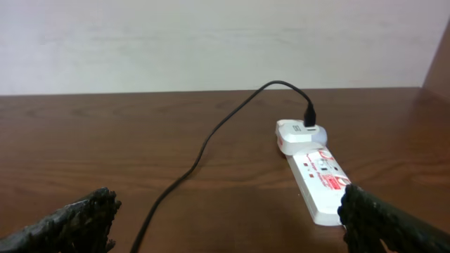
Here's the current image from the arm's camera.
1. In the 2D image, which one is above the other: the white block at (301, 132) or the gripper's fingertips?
The white block at (301, 132) appears above the gripper's fingertips in the 2D image.
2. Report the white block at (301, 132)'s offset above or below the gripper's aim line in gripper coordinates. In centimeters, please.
It's 7.9 centimeters down in the gripper's frame.
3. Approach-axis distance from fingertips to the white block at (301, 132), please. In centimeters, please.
Still 23.3 centimeters.
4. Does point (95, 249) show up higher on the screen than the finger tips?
No.
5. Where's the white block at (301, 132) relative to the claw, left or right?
Hmm, right.
